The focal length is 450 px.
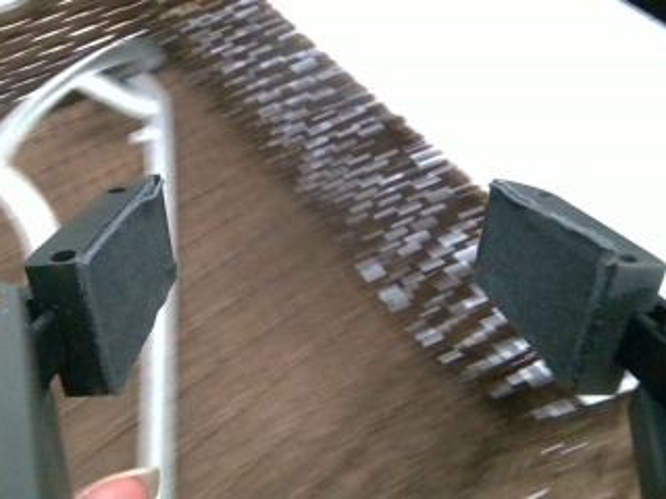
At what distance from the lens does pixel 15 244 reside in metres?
0.252

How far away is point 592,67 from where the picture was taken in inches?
20.15

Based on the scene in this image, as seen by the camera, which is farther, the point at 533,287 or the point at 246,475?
the point at 246,475

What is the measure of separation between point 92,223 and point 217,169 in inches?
9.45

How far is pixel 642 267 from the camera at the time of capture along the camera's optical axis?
77mm

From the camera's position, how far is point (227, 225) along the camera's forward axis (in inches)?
11.49

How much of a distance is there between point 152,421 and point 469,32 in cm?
48.4

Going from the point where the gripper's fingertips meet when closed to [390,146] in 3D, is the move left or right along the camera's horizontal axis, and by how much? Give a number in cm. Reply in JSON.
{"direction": "right", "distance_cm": 3.0}

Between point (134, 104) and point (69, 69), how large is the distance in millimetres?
49

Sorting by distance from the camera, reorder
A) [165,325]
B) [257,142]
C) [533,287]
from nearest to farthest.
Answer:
[533,287]
[165,325]
[257,142]

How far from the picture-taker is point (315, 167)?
27.1 cm

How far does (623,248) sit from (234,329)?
0.691 feet

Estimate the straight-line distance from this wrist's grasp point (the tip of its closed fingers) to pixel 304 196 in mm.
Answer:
192

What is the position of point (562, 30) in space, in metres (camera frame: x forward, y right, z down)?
(0.545, 0.267, -0.257)

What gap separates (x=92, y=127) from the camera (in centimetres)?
30.8

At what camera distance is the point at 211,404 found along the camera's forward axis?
23.2 cm

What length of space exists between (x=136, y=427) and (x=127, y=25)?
0.278 metres

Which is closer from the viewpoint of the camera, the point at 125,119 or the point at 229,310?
the point at 229,310

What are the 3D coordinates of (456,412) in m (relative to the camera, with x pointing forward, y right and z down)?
(0.260, 0.069, 0.092)

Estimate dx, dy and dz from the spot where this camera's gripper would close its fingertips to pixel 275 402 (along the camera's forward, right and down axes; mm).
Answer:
(132, -28, 87)

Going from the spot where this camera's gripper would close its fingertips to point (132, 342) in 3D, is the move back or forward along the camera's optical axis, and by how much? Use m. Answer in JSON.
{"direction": "back", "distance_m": 0.021}

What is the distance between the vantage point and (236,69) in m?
0.285

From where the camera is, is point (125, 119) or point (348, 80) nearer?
point (348, 80)

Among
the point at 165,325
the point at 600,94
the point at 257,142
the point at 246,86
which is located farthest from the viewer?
the point at 600,94

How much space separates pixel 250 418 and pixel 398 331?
10.1 cm

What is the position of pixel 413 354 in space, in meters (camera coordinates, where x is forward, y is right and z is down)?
(0.272, 0.047, 0.062)

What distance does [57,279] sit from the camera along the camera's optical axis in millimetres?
70
